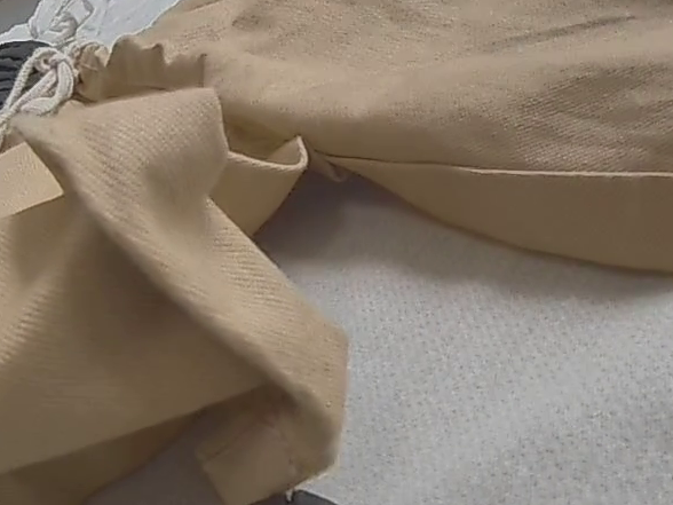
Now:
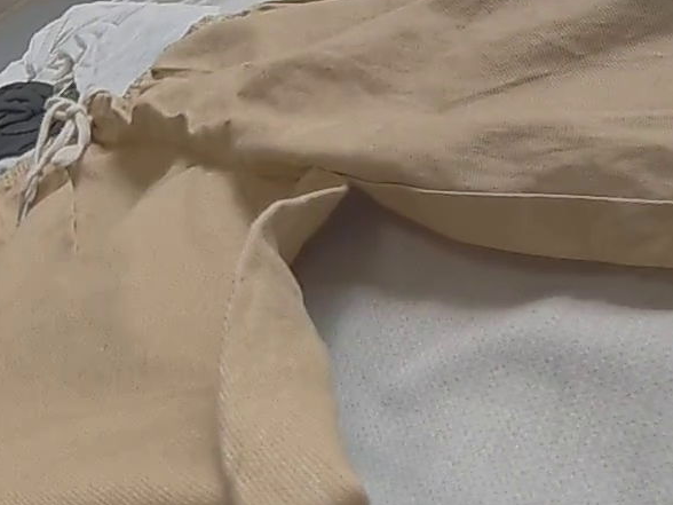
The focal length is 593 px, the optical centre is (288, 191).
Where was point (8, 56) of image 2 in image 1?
[15, 20]
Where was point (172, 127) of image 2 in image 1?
[148, 62]
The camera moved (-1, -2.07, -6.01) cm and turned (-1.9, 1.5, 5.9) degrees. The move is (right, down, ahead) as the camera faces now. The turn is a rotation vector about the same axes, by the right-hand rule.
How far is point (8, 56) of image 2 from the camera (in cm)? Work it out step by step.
Same point in image 1: (15, 20)
Lens distortion: too large to triangulate
Depth by eye ≈ 102.1 cm
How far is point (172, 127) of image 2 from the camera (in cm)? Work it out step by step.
Same point in image 1: (148, 62)
Lens distortion: small
With the camera's turn undone = (148, 62) rotated by (1.9, -1.5, -5.9) degrees = (117, 56)
Parallax in y = 56 − 127 = -71 px
Pixels from centre = 56 − 191 = -135 px
Depth = (focal length × move down − pixels from centre × move ahead) / parallax = (593 × (-2.07) − (-135) × (-6.01)) / (-71) = (-1227.51 − 811.35) / (-71) = -2038.86 / (-71) = 28.7 cm
